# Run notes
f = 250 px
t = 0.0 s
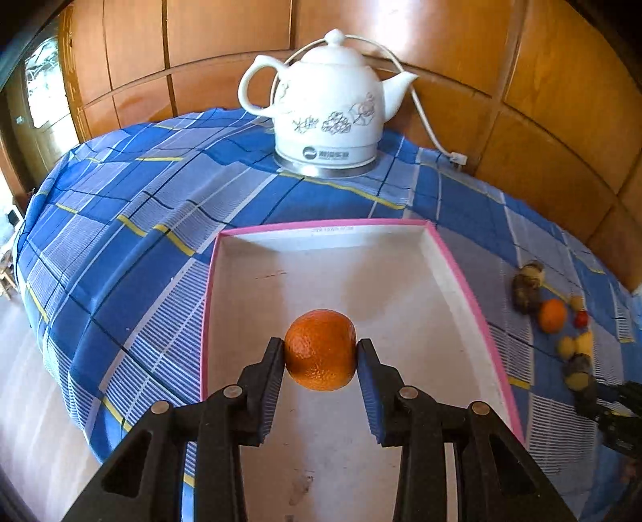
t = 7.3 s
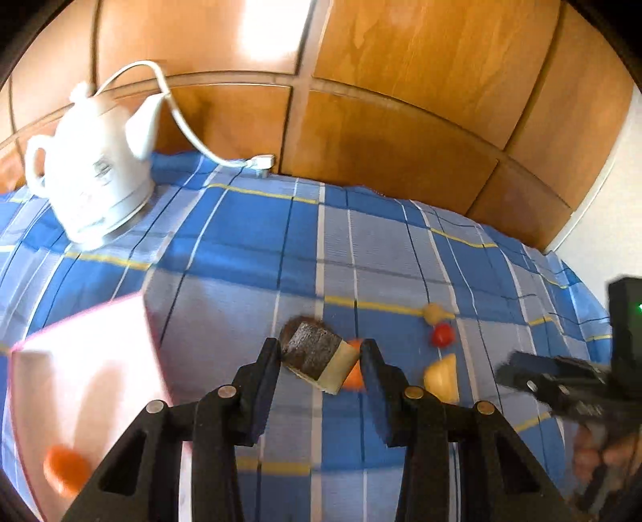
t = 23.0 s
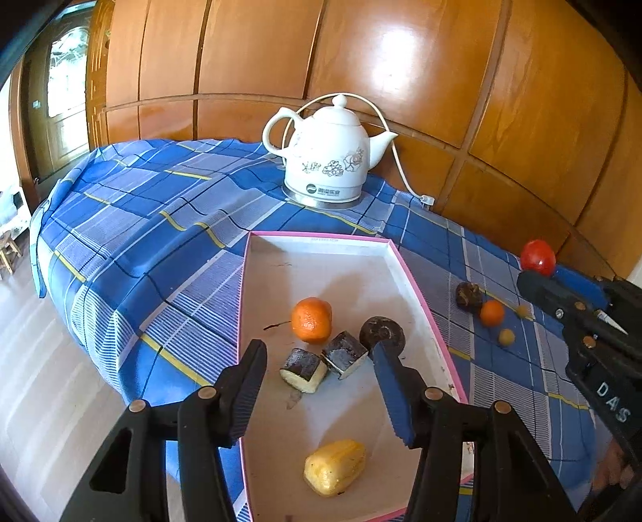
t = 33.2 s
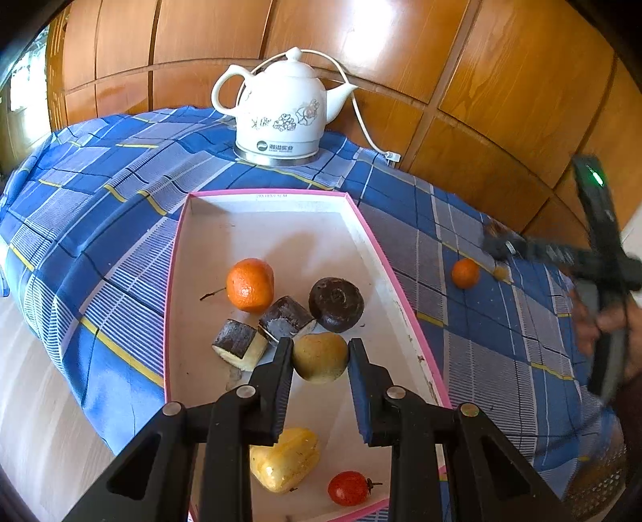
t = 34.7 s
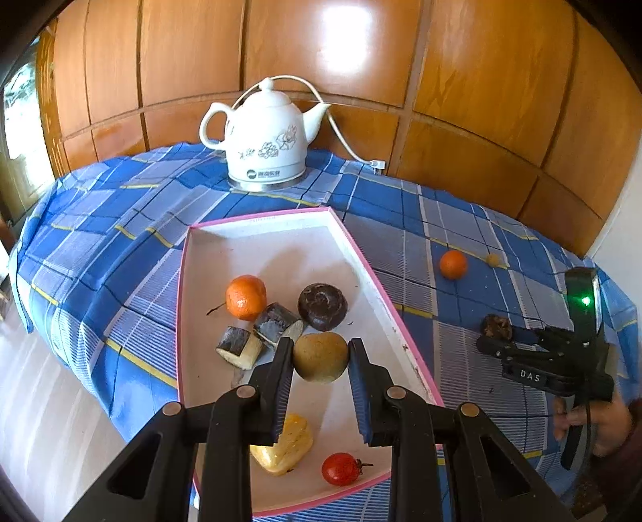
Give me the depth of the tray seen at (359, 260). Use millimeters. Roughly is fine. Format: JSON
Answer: {"result_mm": 261}
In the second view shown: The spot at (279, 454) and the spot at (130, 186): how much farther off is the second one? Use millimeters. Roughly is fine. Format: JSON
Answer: {"result_mm": 64}
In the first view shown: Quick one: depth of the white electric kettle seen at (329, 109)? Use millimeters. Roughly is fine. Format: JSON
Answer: {"result_mm": 227}
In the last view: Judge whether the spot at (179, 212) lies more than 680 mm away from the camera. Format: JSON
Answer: {"result": false}
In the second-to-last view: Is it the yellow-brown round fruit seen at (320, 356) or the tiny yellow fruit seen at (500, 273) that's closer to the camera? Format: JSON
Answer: {"result": "yellow-brown round fruit"}
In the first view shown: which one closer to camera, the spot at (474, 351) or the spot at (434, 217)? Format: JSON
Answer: {"result": "spot at (474, 351)"}
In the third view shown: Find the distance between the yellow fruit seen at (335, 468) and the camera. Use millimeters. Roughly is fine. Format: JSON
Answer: {"result_mm": 126}
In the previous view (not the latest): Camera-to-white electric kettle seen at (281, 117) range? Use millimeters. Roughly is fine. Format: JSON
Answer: {"result_mm": 296}
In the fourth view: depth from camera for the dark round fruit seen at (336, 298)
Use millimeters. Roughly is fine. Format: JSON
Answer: {"result_mm": 192}
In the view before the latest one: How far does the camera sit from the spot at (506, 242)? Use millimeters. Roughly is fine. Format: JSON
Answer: {"result_mm": 176}
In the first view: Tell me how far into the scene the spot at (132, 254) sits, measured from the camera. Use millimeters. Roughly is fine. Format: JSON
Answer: {"result_mm": 177}
